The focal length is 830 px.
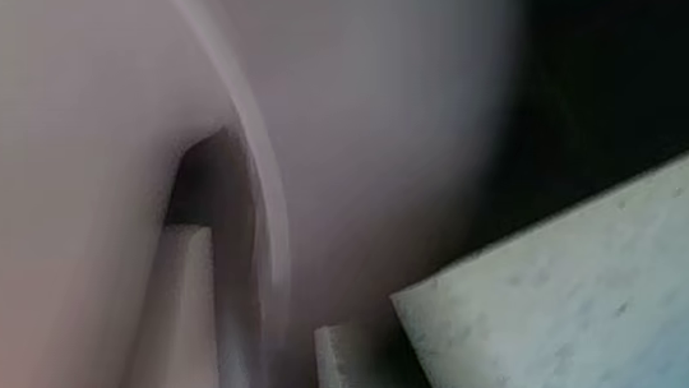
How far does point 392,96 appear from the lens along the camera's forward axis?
133 millimetres

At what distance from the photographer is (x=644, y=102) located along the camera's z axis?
0.150 meters

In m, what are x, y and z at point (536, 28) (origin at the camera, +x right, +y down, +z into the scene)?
(0.027, -0.025, 0.132)

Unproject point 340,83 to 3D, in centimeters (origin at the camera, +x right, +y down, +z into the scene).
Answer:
(-0.1, -1.7, 13.2)

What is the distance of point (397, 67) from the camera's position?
0.131 m

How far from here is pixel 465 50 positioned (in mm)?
132

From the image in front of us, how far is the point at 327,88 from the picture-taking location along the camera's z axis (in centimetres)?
13.2

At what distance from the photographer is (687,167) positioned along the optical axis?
16.1 cm

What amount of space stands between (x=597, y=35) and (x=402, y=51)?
32mm

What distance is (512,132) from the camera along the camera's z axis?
13.9 cm

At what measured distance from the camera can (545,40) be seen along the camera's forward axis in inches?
5.27

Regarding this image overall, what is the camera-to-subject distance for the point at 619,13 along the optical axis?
0.456 feet

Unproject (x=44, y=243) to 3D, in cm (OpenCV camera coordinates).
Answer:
(-5.7, 0.9, 15.2)
